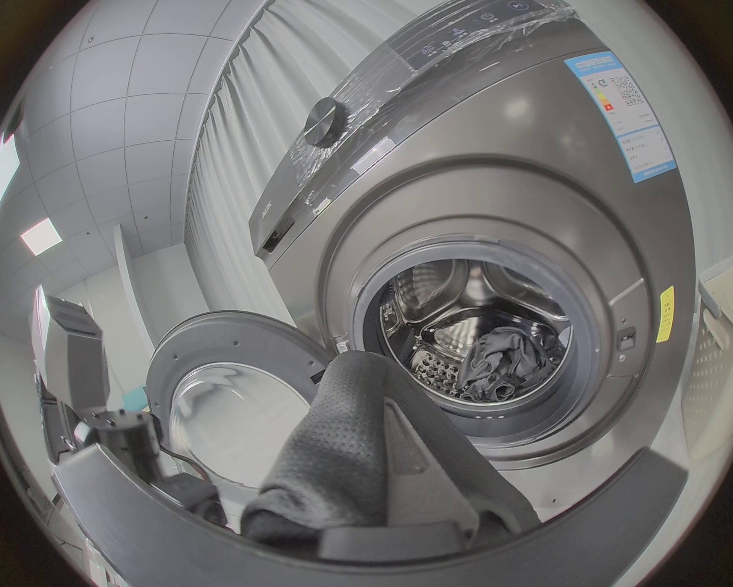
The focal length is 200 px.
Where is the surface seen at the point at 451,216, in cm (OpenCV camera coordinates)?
(7.7, -7.0, 16.9)

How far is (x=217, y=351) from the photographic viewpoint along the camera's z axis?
0.894ft

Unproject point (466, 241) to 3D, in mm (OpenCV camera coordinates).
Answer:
(90, -47, 167)

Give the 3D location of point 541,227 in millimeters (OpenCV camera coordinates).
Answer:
(144, -54, 126)

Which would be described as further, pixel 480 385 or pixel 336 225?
pixel 480 385

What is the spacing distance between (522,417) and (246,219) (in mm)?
1663

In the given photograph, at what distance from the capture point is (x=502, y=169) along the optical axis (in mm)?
124

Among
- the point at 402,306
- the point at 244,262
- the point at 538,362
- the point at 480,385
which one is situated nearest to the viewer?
the point at 538,362

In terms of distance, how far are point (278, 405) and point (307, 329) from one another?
151 mm

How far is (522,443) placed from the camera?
0.641 ft

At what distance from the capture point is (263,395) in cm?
28.8

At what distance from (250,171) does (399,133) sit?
4.387 feet

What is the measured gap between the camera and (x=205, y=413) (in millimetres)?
259

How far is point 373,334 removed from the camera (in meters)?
0.31

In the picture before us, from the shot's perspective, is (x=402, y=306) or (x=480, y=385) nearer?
(x=480, y=385)

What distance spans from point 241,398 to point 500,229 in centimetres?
42.8

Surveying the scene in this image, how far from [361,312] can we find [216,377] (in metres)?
0.27

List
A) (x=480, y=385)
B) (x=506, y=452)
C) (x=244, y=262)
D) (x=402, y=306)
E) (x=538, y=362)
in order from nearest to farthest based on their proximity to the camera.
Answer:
(x=506, y=452)
(x=538, y=362)
(x=480, y=385)
(x=402, y=306)
(x=244, y=262)

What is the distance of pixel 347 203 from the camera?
215mm

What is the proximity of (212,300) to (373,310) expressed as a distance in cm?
305.4

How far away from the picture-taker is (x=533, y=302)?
0.37m

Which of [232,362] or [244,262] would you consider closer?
[232,362]

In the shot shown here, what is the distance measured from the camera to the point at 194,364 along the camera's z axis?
0.26 metres
